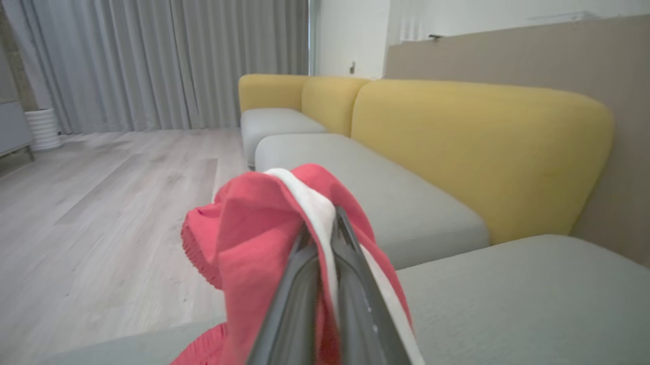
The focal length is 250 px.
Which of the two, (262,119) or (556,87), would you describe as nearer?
(556,87)

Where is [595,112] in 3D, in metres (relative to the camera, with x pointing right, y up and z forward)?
(0.695, 0.210, 0.603)

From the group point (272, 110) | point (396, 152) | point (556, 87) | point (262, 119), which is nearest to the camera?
point (556, 87)

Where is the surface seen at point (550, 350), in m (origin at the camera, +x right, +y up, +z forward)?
(0.283, -0.197, 0.296)

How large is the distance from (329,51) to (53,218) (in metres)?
2.51

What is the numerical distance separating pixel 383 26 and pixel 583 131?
1448 millimetres

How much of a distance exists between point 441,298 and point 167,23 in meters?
3.53

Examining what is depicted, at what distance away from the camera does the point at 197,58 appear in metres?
2.82

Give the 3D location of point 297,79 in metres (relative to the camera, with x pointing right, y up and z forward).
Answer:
(-0.278, 1.167, 2.515)

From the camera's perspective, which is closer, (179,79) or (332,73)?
(332,73)

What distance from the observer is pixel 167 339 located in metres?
0.30

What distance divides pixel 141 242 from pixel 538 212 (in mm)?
1439

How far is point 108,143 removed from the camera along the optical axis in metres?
2.38

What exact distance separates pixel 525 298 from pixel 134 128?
12.126ft

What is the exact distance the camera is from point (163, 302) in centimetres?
78.3

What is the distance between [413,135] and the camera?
40.47 inches

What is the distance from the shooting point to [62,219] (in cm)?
117.1

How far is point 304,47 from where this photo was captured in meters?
3.16

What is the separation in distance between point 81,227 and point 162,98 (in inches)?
90.04

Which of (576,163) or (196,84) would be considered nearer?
(576,163)

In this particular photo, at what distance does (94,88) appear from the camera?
2.58 metres

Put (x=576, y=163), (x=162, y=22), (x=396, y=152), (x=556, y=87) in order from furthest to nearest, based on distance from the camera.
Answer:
(x=162, y=22) > (x=396, y=152) > (x=556, y=87) > (x=576, y=163)

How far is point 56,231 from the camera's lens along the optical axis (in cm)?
107.6
